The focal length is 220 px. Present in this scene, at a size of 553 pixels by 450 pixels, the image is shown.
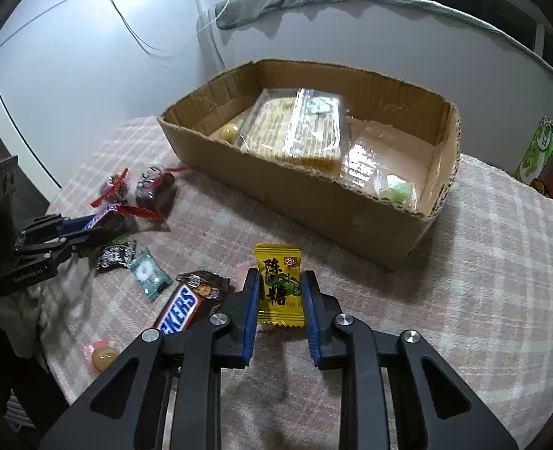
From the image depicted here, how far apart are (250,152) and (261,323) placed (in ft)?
0.329

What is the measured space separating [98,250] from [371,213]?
0.253 metres

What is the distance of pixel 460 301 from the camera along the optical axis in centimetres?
11.0

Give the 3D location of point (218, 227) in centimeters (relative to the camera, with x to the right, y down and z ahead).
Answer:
(-4.7, 0.2, 18.0)

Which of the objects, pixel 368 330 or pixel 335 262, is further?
pixel 335 262

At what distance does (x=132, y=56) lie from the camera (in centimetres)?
34.6

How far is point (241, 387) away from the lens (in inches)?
4.26

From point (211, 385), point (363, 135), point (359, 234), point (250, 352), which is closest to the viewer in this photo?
point (211, 385)

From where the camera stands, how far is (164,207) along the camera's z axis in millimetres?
203

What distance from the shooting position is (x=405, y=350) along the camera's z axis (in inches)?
2.34

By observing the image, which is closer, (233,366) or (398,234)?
(233,366)

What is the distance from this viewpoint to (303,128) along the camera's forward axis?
170 millimetres

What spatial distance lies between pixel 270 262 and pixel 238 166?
0.069 m

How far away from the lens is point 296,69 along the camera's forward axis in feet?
0.762

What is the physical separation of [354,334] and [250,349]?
3.8 cm

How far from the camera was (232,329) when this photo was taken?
7.8 centimetres

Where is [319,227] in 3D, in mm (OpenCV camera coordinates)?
(29, 1, 150)
